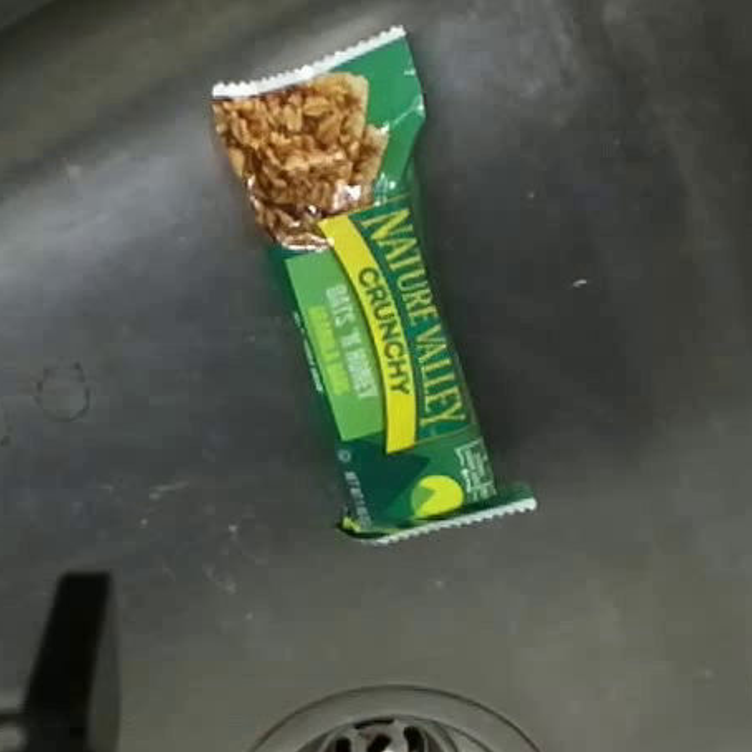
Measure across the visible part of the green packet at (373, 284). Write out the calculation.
Real size ≈ 13.7 cm
Opposite edges: (306, 67), (449, 527)
Apparent size = sqrt((449 - 306)^2 + (527 - 67)^2) = 482 px
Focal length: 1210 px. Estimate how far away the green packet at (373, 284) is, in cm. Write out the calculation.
Distance = focal length * real size / apparent size = 1210 * 13.7 / 482 = 34.4 cm
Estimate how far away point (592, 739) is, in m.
0.401
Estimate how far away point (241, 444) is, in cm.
35.9
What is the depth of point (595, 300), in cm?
34.0
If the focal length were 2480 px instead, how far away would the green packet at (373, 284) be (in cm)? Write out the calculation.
Distance = focal length * real size / apparent size = 2480 * 13.7 / 482 = 70.5 cm
